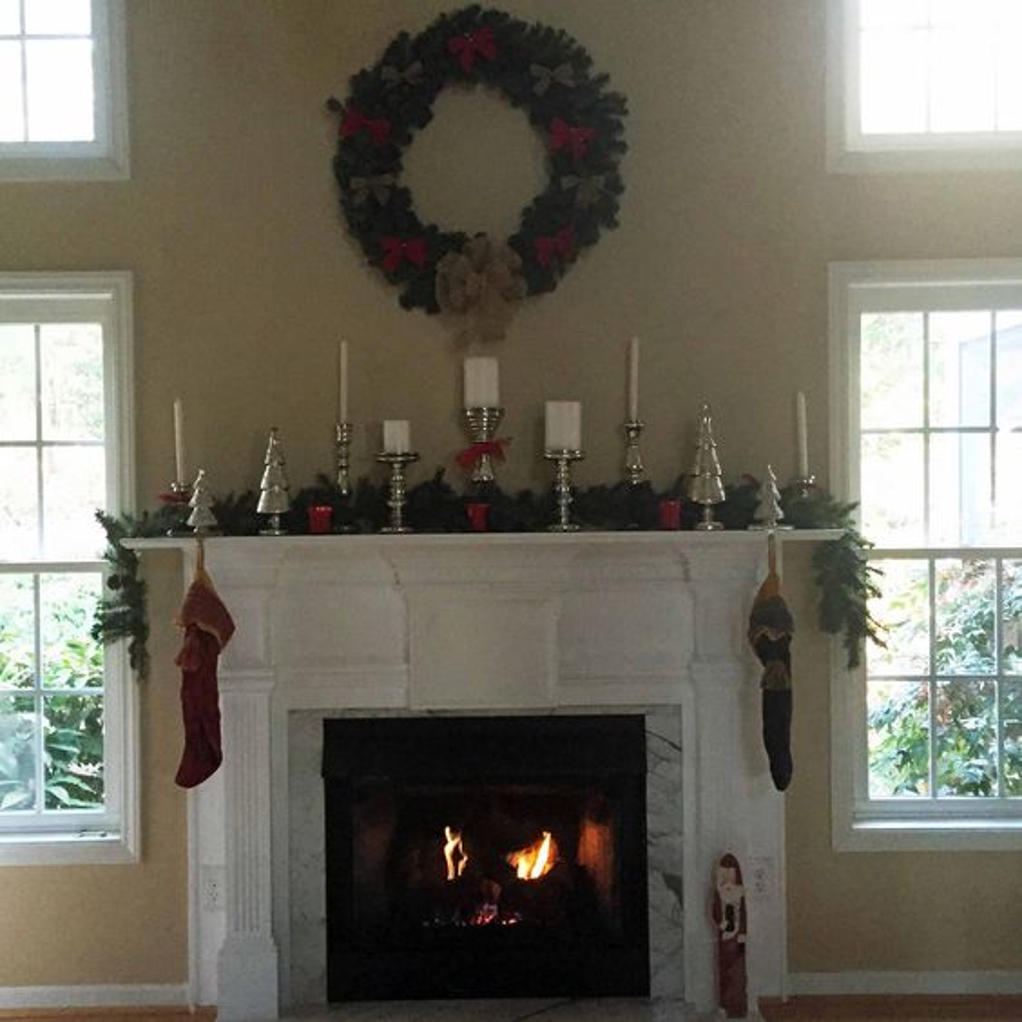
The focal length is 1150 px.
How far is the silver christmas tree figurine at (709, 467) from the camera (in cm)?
346.5
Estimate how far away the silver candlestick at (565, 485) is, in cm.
350.2
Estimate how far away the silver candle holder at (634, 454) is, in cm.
360.7
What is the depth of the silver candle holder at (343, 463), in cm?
359.8
